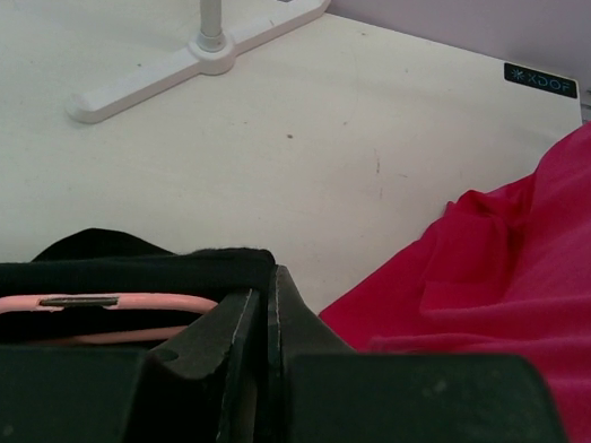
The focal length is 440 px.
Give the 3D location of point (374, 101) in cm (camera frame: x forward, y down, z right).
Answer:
(57.9, -15.6, 10.3)

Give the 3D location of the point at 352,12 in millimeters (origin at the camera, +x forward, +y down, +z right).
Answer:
(634, -298, 80)

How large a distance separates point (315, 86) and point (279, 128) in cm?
8.3

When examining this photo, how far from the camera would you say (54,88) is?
20.28 inches

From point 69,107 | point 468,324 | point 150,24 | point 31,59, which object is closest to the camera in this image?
point 468,324

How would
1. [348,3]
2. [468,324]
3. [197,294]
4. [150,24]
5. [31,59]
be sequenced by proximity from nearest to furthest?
[197,294], [468,324], [31,59], [150,24], [348,3]

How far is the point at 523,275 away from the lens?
37.1cm

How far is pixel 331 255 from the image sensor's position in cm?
48.5

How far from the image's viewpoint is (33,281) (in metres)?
0.128

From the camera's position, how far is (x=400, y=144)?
0.558 m

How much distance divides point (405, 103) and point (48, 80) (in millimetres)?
444

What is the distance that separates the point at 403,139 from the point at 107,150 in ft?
1.167

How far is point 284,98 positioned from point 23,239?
336mm

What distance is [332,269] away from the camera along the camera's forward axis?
478 millimetres

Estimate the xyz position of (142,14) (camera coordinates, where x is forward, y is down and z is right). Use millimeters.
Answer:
(579, -274, -202)

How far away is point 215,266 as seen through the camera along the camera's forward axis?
0.126m

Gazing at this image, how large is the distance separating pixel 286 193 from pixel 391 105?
0.640 feet

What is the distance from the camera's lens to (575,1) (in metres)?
0.560

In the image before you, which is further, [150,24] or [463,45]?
[463,45]

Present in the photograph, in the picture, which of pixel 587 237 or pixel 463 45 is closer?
pixel 587 237

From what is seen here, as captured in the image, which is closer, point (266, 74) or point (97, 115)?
point (97, 115)

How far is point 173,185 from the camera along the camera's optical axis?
0.489 metres

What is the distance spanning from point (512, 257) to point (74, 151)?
0.488m
